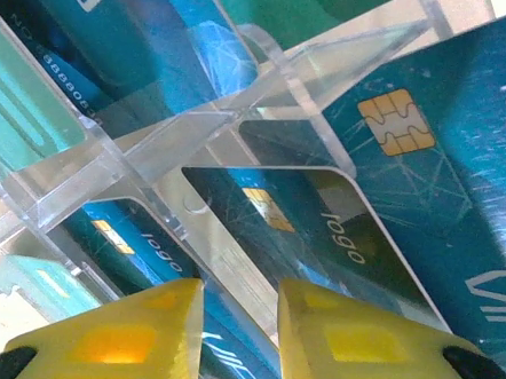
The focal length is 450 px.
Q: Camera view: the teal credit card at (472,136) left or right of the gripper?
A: right
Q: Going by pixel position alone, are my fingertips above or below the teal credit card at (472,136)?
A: below
